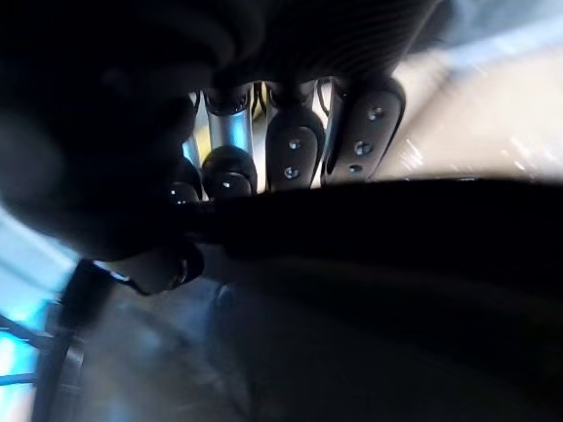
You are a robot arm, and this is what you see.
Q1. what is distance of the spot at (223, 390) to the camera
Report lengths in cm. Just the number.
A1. 8.1

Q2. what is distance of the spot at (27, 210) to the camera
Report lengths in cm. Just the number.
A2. 6.2

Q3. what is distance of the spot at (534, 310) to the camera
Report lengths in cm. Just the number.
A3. 4.5

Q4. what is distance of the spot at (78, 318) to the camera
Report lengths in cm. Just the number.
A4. 12.6

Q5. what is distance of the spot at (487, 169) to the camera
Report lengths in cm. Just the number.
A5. 17.1

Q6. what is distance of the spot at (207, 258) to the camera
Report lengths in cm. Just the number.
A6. 8.3

